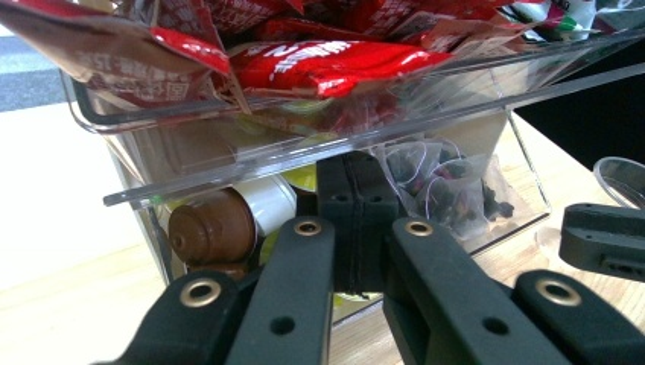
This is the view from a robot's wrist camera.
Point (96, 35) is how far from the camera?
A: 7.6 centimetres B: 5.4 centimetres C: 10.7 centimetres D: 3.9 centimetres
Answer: D: 3.9 centimetres
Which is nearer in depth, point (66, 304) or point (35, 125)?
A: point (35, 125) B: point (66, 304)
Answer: B: point (66, 304)
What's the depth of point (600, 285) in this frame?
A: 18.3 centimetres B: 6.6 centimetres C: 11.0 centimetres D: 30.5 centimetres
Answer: D: 30.5 centimetres
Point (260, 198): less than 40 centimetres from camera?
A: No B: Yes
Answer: B: Yes
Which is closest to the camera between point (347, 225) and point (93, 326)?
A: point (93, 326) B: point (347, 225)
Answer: B: point (347, 225)
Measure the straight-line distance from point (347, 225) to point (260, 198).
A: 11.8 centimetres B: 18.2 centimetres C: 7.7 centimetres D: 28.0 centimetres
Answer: A: 11.8 centimetres
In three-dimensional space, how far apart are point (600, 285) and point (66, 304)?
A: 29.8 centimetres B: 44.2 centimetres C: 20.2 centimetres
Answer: B: 44.2 centimetres
